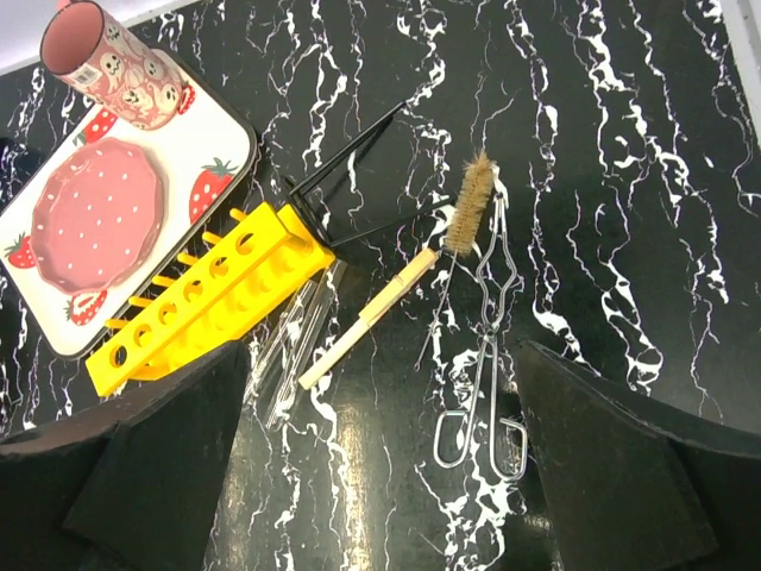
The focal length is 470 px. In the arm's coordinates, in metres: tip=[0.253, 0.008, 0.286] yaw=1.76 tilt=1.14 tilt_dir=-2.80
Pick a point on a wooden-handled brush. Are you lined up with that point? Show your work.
Wooden-handled brush: pixel (473, 196)
Going straight down, the gripper lands at: (483, 384)
Offset right in the picture ~ 0.003 m
Offset up in the picture ~ 0.163 m
Picture right, in the arm's axes = (cos(yaw), sin(yaw)) = (cos(1.76), sin(1.76)) = (-0.188, 0.982)
Picture up, in the arm's axes = (-sin(yaw), cos(yaw)) = (-0.982, -0.188)
Move = offset right * picture right + offset up * picture up = 0.003 * (-0.188, 0.982) + 0.163 * (-0.982, -0.188) = (-0.161, -0.028) m
Goal = tip + move = (0.253, 0.008) + (-0.161, -0.028) = (0.092, -0.020) m
Length of the move = sqrt((-0.161)**2 + (-0.028)**2) = 0.163 m
Lined up (within 0.02 m)? 0.163 >= 0.02, so no
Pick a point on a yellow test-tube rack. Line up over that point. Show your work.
Yellow test-tube rack: pixel (196, 303)
Going straight down, the gripper lands at: (483, 384)
Offset right in the picture ~ -0.228 m
Offset up in the picture ~ 0.067 m
Picture right, in the arm's axes = (cos(yaw), sin(yaw)) = (cos(1.76), sin(1.76)) = (-0.188, 0.982)
Picture up, in the arm's axes = (-sin(yaw), cos(yaw)) = (-0.982, -0.188)
Move = offset right * picture right + offset up * picture up = -0.228 * (-0.188, 0.982) + 0.067 * (-0.982, -0.188) = (-0.023, -0.236) m
Goal = tip + move = (0.253, 0.008) + (-0.023, -0.236) = (0.230, -0.228) m
Length of the move = sqrt((-0.023)**2 + (-0.236)**2) = 0.237 m
Already lined up (within 0.02 m)? 0.237 >= 0.02, so no
